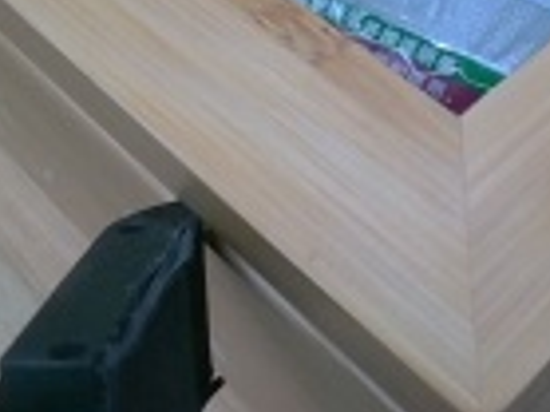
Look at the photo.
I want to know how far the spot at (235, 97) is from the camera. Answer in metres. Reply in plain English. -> The picture puts the spot at (235, 97) at a depth of 0.082 m.
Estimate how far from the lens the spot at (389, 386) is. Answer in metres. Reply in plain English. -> The depth of the spot at (389, 386) is 0.074 m.
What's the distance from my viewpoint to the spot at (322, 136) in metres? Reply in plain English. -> In camera coordinates, the spot at (322, 136) has a depth of 0.079 m.
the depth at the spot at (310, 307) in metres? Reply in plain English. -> The picture puts the spot at (310, 307) at a depth of 0.077 m.
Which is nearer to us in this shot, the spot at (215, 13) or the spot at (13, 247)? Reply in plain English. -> Between the spot at (13, 247) and the spot at (215, 13), the nearer to the camera turns out to be the spot at (215, 13).
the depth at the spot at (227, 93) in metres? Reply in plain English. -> The spot at (227, 93) appears at a camera distance of 0.082 m.
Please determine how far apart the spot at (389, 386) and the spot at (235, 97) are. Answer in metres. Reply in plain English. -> As the crow flies, the spot at (389, 386) to the spot at (235, 97) is 0.030 m.
